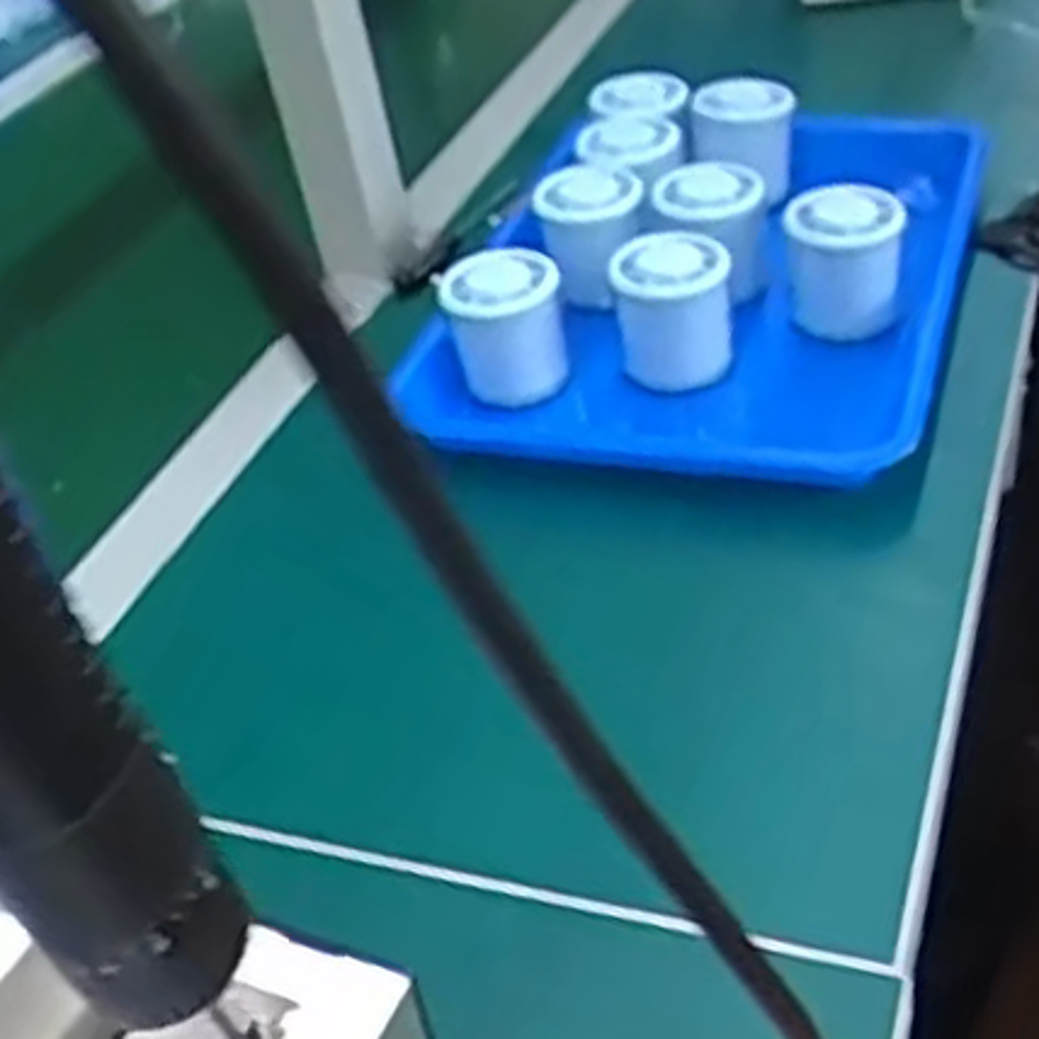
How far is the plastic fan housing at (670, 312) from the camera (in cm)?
69.7
